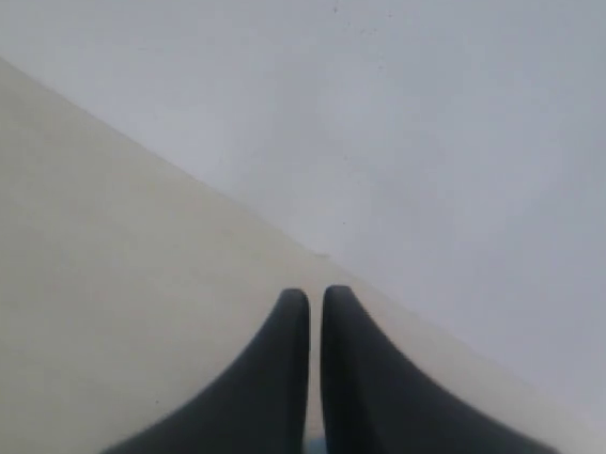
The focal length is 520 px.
Question: Which is closest to the camera between point (217, 159) and point (277, 424)? Format: JSON
Answer: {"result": "point (277, 424)"}

Question: What's the depth of point (432, 142) in this frame in inches? Format: JSON
Answer: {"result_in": 28}

Question: I'd like the distance from the camera to point (553, 345). Answer in inches. Format: JSON
Answer: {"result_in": 37}

Question: What's the camera depth reading for point (206, 85) in inches? Format: JSON
Answer: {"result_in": 25}

Question: How far from the camera would you say point (199, 247) is in inches? Format: JSON
Answer: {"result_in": 23}

Question: Let me check the distance from point (206, 85) to point (277, 424). Answer in inches. Format: JSON
Answer: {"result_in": 24}

Question: the depth at point (331, 178) in inches? Format: JSON
Answer: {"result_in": 28}

